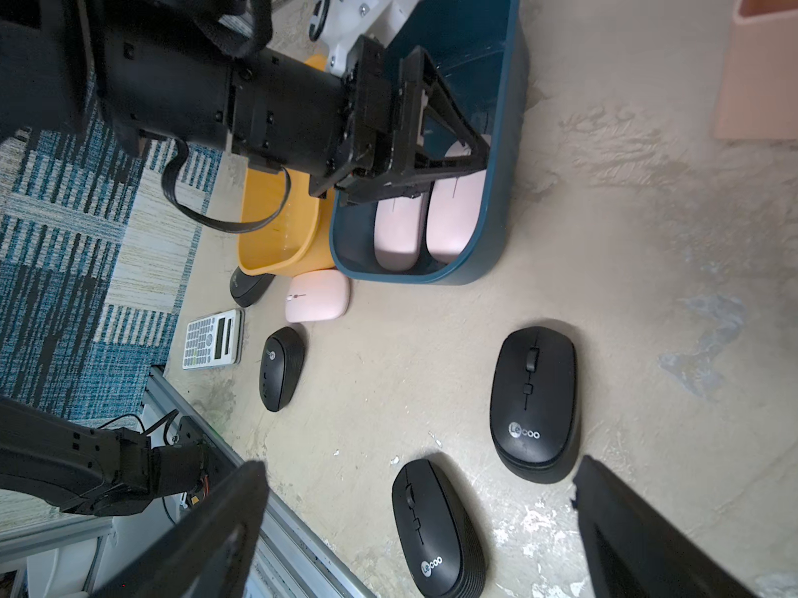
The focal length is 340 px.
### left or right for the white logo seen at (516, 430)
right

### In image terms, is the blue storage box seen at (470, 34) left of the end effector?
Nope.

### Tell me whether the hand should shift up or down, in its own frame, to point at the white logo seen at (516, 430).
down

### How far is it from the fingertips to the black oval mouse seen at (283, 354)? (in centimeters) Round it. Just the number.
35

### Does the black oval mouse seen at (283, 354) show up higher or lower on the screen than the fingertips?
Higher.

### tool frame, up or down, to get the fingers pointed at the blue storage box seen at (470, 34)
up

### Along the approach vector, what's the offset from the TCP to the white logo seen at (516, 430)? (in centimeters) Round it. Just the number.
10

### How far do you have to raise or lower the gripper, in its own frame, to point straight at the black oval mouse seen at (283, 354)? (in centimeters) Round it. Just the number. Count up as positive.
-15

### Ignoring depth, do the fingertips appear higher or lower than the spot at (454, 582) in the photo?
Higher.

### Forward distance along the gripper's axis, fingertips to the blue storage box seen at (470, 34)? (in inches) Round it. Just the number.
13

